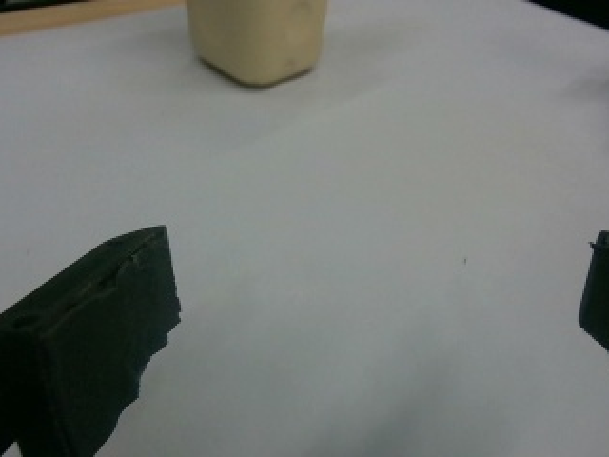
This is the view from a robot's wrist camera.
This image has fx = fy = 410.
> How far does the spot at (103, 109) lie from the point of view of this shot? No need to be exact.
277mm
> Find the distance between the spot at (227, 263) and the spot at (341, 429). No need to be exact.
90mm
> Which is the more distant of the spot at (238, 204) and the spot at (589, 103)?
the spot at (589, 103)
